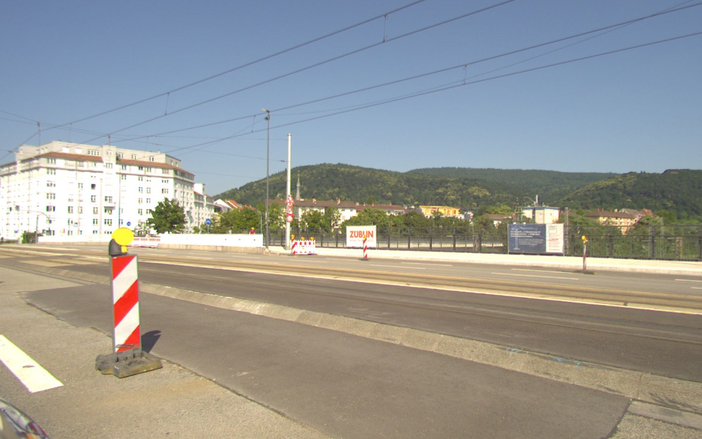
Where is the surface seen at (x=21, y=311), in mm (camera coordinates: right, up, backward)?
(-6132, -1673, -8057)

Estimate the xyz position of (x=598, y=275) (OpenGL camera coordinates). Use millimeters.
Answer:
(9644, -2112, -16122)

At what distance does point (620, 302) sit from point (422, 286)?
398 centimetres

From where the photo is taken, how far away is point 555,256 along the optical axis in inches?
988

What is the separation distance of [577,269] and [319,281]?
48.1 ft

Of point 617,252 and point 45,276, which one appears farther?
point 617,252

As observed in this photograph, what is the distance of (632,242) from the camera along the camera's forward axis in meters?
22.6

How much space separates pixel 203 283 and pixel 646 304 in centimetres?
960

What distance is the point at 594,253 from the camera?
23781 mm

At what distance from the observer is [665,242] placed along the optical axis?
21537mm

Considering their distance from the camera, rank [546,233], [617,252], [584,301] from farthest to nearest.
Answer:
[546,233] > [617,252] > [584,301]

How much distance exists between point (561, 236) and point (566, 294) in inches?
724

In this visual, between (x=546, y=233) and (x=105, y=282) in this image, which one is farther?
(x=546, y=233)

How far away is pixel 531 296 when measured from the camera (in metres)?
7.99

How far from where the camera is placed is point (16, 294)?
10.4 meters

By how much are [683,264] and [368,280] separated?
694 inches

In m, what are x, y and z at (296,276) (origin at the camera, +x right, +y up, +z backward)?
(-1.55, -1.57, -12.03)

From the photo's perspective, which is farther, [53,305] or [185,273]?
[185,273]

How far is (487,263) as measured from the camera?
75.2 ft

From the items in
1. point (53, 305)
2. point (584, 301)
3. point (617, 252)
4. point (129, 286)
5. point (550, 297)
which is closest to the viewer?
point (584, 301)

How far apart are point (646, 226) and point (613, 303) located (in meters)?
18.8

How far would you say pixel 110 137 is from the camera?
25.9m

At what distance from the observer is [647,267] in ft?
59.4
